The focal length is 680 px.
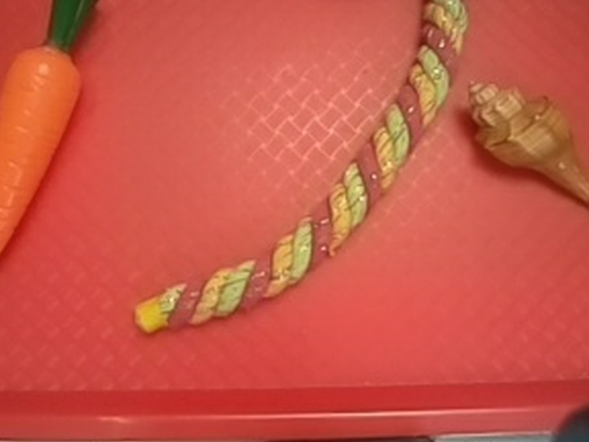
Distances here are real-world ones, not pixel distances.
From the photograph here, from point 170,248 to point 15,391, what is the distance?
88mm

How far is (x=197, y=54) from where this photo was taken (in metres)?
0.296

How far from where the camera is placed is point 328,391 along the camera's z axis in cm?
27.8

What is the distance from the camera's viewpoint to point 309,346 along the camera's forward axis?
28.2 cm

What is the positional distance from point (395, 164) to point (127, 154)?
114 mm

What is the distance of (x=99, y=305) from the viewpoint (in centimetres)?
28.3

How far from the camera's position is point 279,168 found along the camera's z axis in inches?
11.47

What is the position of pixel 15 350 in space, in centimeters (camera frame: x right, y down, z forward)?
(-11.7, 5.4, 28.0)

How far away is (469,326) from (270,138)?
11.7 cm

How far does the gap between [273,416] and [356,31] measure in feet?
0.553

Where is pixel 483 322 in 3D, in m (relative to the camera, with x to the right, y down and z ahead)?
(0.080, 0.043, 0.285)

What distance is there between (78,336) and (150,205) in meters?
0.062

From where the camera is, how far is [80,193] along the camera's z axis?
288 millimetres

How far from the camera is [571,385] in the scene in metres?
0.280

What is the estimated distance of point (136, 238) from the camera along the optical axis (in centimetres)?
28.6

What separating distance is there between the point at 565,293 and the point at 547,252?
0.019 meters

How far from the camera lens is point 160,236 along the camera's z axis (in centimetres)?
28.6

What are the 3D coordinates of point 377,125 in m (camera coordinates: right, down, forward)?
(0.035, -0.041, 0.290)
